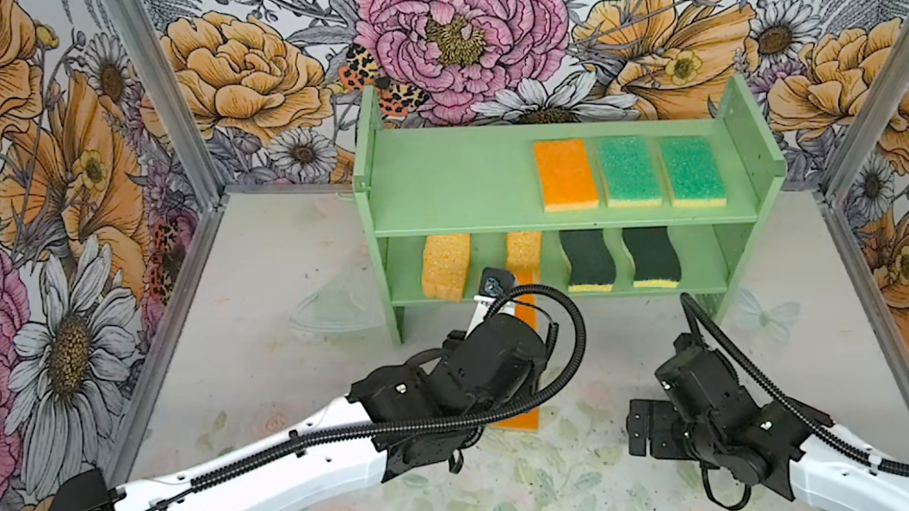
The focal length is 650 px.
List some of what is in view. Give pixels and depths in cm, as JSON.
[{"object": "orange scrub sponge top", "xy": [568, 183], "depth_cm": 84.2}]
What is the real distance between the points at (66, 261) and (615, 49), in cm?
85.8
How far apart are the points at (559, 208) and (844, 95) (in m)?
0.653
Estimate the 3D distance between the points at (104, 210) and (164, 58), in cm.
27.8
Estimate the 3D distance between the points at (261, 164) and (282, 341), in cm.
39.9
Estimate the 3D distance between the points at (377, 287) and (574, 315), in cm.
37.4
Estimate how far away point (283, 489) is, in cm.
46.7
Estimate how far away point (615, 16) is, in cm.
102.7
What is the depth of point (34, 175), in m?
0.802
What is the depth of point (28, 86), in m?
0.794
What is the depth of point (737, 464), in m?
0.613
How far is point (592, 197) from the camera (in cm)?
83.6
